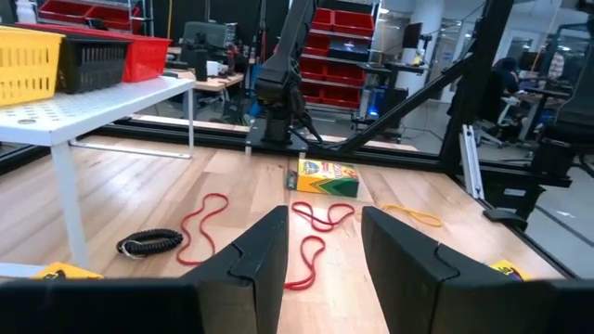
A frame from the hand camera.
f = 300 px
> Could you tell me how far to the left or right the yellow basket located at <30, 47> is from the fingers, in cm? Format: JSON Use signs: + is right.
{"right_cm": -23}
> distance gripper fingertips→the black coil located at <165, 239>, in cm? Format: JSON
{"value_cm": 26}
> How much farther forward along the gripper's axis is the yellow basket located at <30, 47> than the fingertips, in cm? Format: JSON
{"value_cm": 17}
